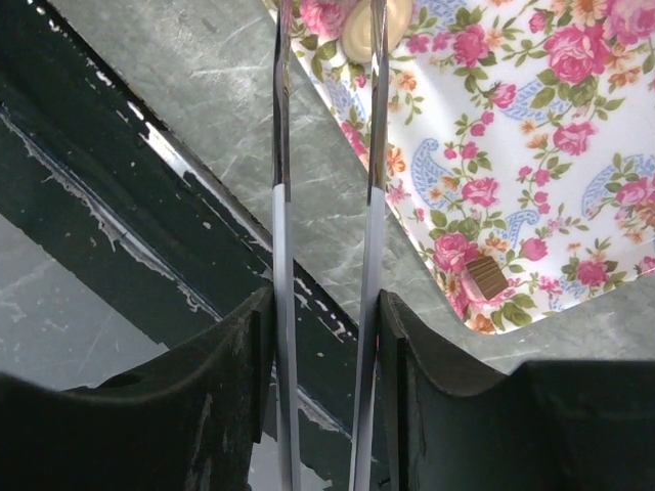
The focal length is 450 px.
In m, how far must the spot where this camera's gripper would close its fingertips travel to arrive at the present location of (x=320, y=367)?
0.18

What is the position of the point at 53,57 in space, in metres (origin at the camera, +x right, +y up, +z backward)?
(-0.144, 0.099, -0.238)

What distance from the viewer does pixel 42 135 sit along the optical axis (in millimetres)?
257

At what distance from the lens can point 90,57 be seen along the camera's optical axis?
0.775 feet

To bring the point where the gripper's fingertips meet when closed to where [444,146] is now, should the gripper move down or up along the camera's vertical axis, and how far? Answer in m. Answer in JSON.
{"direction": "up", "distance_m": 0.071}

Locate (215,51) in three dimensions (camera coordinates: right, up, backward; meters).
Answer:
(-0.057, 0.099, -0.229)

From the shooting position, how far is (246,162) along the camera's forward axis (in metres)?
0.26

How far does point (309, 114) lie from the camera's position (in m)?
0.24

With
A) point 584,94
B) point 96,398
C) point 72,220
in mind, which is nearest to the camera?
point 96,398

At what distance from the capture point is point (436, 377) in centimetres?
7.2

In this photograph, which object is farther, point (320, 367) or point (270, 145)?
point (320, 367)

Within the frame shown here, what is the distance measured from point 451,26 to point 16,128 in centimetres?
24.1

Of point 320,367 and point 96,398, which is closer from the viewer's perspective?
point 96,398

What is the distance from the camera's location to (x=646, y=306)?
0.885ft

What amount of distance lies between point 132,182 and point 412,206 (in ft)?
0.54

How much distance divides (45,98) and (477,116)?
23.3 cm

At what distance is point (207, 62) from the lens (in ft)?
0.76

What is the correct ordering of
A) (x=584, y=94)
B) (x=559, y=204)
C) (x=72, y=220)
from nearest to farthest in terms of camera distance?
1. (x=584, y=94)
2. (x=559, y=204)
3. (x=72, y=220)

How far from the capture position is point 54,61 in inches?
9.38

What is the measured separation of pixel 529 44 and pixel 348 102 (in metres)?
0.09

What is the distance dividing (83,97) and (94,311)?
0.14m

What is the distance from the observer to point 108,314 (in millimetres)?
311

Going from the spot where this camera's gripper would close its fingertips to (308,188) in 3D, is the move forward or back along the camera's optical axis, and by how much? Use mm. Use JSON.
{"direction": "forward", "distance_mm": 108}

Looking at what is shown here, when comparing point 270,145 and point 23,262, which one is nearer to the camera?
point 270,145

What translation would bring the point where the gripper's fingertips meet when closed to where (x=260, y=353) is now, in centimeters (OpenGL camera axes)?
(-1.8, -1.0, 3.5)

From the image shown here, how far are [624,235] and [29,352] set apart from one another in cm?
41.2

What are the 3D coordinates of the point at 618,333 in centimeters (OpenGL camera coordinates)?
(19.1, -5.8, -28.2)
